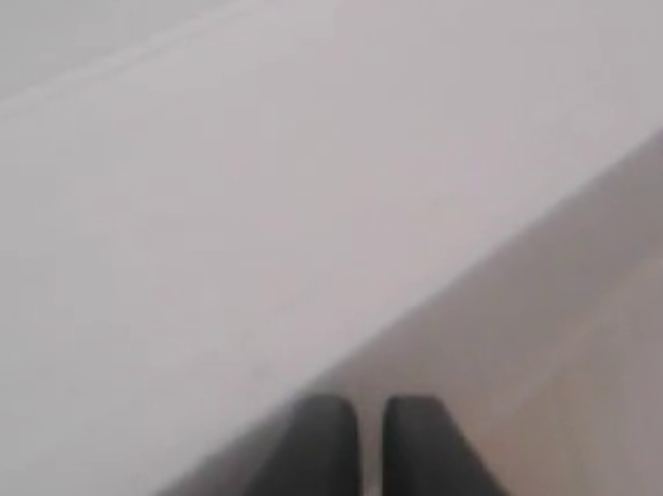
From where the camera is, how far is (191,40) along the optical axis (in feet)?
1.185

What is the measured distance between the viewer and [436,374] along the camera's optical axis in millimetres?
144

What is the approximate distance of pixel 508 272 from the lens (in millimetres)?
152

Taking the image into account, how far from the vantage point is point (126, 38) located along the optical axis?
36.5 centimetres

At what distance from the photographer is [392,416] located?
110 mm

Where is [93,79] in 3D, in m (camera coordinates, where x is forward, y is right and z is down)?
(0.347, -0.072, -0.051)

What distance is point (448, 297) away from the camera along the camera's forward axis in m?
0.145

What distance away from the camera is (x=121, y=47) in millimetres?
364

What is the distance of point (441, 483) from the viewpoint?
0.094 metres

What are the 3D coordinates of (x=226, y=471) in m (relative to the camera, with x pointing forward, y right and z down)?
(0.127, -0.012, 0.025)

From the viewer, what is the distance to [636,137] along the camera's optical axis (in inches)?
6.77

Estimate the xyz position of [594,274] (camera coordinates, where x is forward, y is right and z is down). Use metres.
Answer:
(0.164, 0.038, 0.004)
